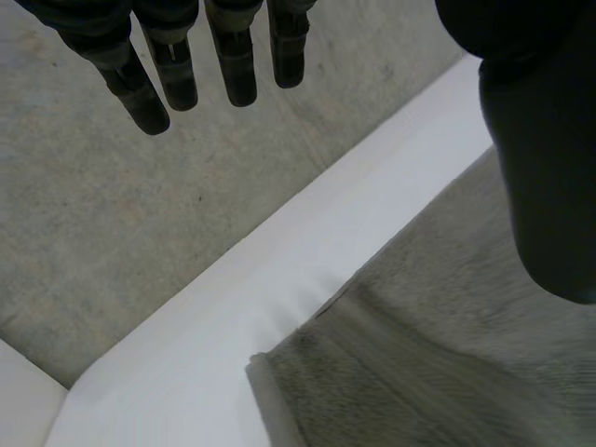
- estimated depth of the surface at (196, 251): 618mm
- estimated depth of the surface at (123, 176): 563mm
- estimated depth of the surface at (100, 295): 582mm
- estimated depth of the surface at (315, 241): 469mm
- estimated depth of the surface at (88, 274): 571mm
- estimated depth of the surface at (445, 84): 665mm
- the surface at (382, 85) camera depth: 675mm
